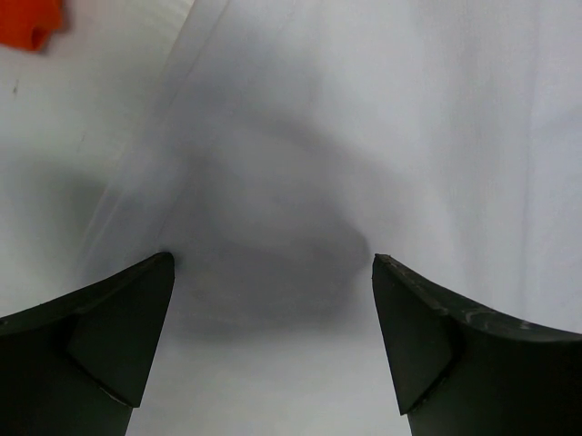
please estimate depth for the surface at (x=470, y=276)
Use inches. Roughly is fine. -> 7
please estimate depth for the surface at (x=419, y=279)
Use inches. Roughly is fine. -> 4
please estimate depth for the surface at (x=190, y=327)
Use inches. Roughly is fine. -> 7
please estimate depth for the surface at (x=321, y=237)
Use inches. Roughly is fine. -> 6
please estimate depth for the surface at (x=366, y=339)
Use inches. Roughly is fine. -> 7
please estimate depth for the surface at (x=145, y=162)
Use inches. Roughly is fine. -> 5
